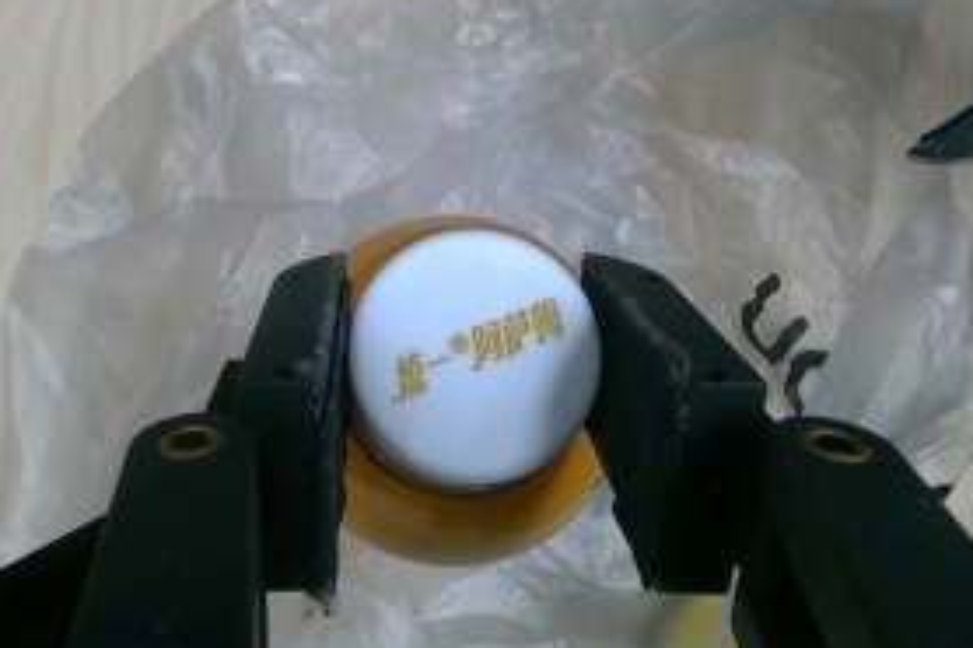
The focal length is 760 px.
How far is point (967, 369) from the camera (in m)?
0.19
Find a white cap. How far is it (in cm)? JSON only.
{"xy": [474, 355], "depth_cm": 9.1}
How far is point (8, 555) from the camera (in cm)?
23.1
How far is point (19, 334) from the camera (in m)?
0.22
